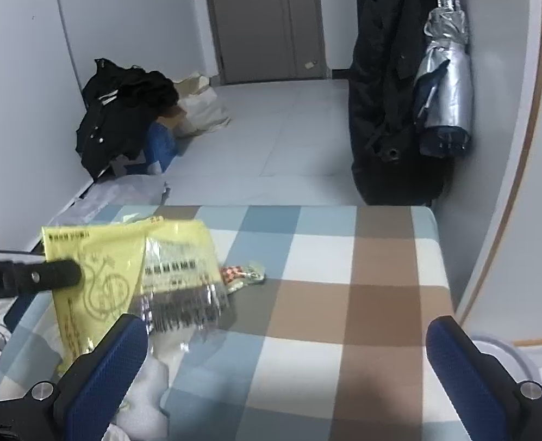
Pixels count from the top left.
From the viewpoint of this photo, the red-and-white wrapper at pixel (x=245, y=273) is 300 millimetres away.
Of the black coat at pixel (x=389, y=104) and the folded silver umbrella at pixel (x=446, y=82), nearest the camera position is the folded silver umbrella.
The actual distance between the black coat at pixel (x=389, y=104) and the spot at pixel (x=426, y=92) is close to 83 millimetres.
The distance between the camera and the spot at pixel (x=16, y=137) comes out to 896 millimetres.
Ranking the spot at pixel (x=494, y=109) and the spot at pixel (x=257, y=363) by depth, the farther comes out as the spot at pixel (x=494, y=109).
